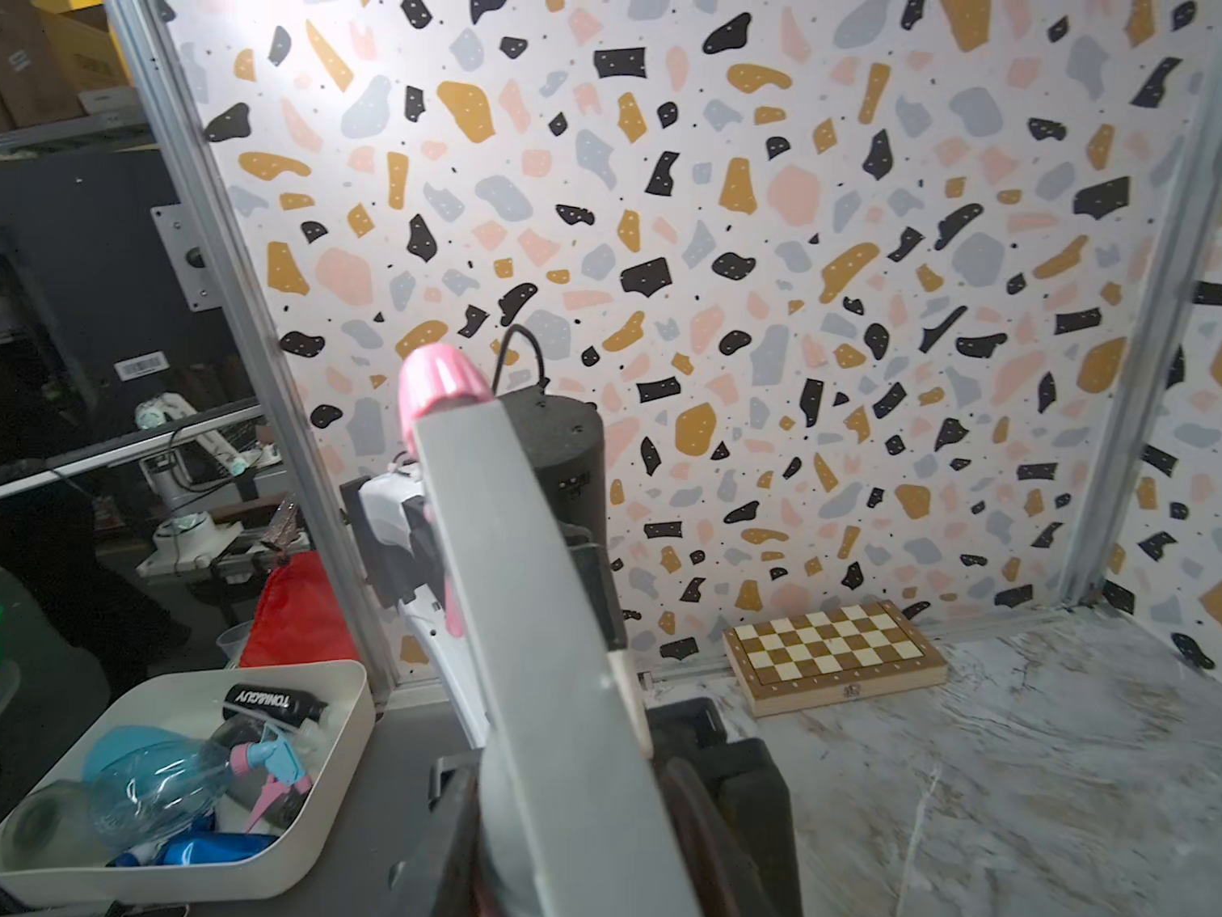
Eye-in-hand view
If x were measured rightward from the left edge, which of the chessboard located at (x=840, y=655) and the image centre would have the higher x, the centre or the object?
=> the object
Would it be wrong to say the chessboard located at (x=840, y=655) is in the right half of the picture?
=> no
